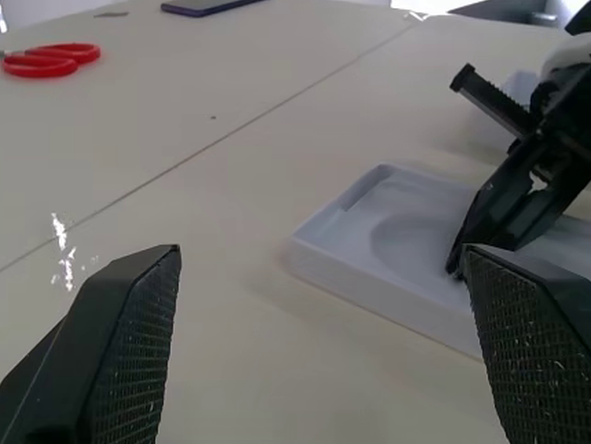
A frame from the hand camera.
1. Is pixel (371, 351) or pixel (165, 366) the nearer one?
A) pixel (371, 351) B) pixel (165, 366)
B
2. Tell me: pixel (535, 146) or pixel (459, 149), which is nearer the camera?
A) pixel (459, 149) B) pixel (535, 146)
B
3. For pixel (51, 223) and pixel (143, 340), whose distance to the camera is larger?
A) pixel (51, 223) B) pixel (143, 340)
A
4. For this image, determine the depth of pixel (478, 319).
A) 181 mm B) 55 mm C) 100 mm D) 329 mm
C
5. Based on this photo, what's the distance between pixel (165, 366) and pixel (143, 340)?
14 mm
